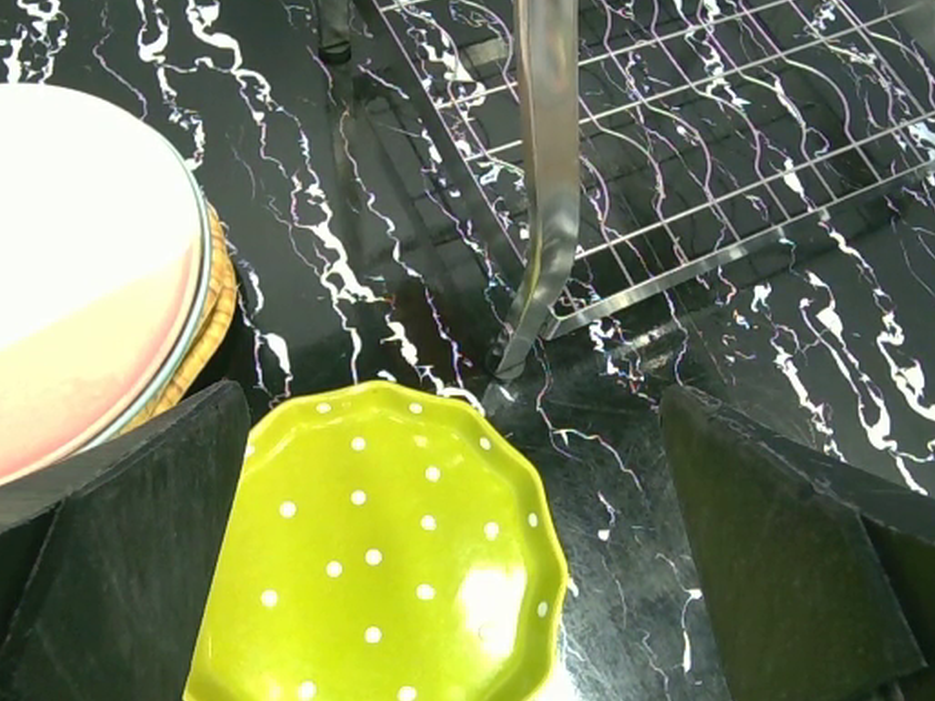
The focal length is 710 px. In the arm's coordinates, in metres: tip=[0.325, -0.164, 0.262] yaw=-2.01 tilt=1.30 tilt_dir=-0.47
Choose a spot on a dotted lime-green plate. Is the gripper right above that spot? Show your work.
Dotted lime-green plate: pixel (377, 570)
Going straight down, the gripper lands at: (410, 546)
Offset right in the picture ≈ -0.016 m
Offset up in the picture ≈ -0.012 m
Picture right, in the arm's axes = (cos(yaw), sin(yaw)) = (cos(-2.01), sin(-2.01)) = (-0.425, -0.905)
Picture up, in the arm's axes = (-sin(yaw), cos(yaw)) = (0.905, -0.425)
Move = offset right × picture right + offset up × picture up = -0.016 × (-0.425, -0.905) + (-0.012) × (0.905, -0.425) = (-0.004, 0.020) m
New position = tip + move = (0.325, -0.164) + (-0.004, 0.020) = (0.321, -0.144) m
Distance to move = √((-0.004)² + 0.020²) = 0.02040 m
Lined up (within 0.02 m)? 0.02040 ≥ 0.02, so no
